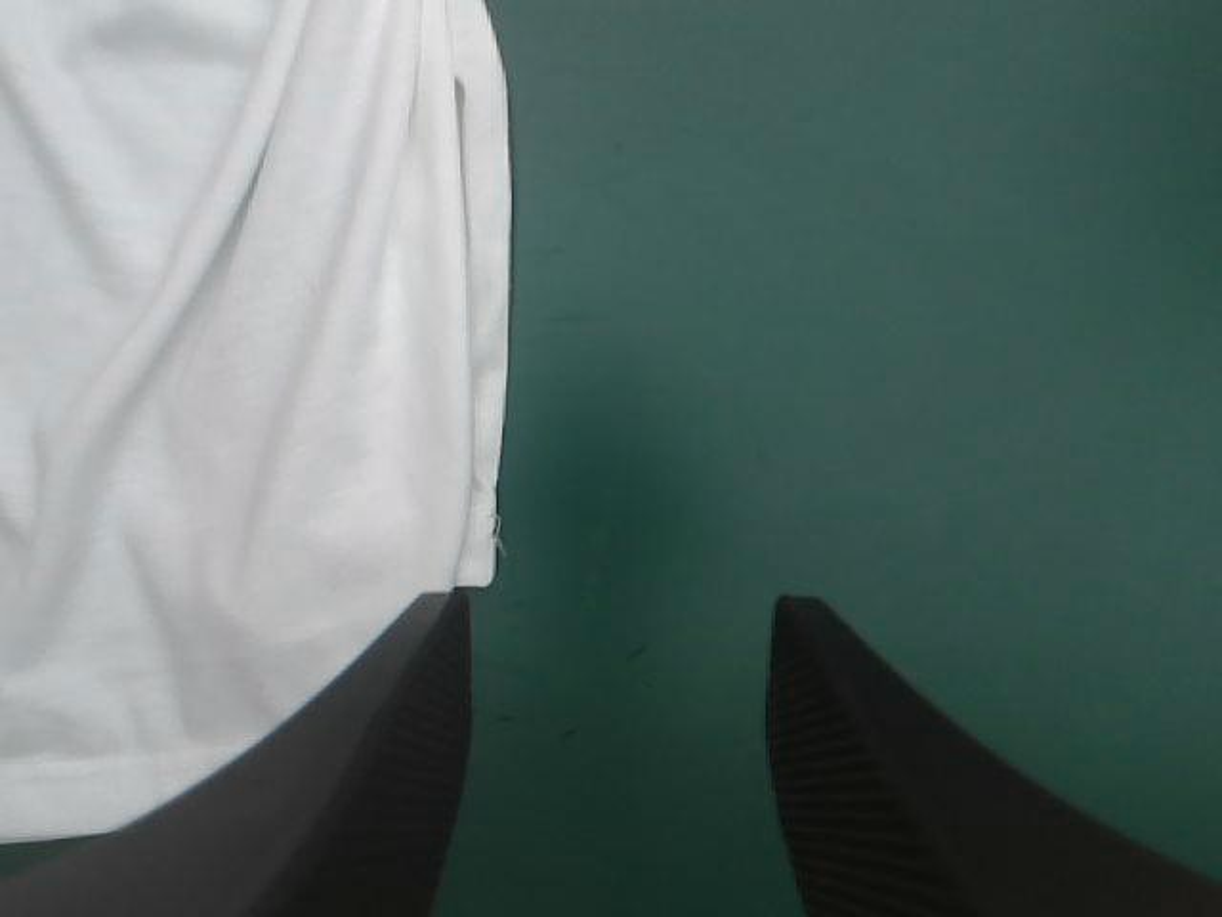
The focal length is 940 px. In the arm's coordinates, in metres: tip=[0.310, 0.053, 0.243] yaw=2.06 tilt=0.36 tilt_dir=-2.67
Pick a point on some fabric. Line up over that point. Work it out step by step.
Fabric: pixel (256, 190)
Going straight down, the gripper lands at: (605, 520)
Gap right in the picture ≈ -0.106 m
Gap up in the picture ≈ 0.097 m
Picture right, in the arm's axes = (cos(yaw), sin(yaw)) = (cos(2.06), sin(2.06)) = (-0.470, 0.883)
Picture up, in the arm's axes = (-sin(yaw), cos(yaw)) = (-0.883, -0.470)
Move = gap right × picture right + gap up × picture up = -0.106 × (-0.470, 0.883) + 0.097 × (-0.883, -0.470) = (-0.036, -0.139) m
Goal = tip + move = (0.310, 0.053) + (-0.036, -0.139) = (0.274, -0.086) m
Distance to move = √((-0.036)² + (-0.139)²) = 0.144 m
Lined up already (within 0.02 m)? 0.144 ≥ 0.02, so no
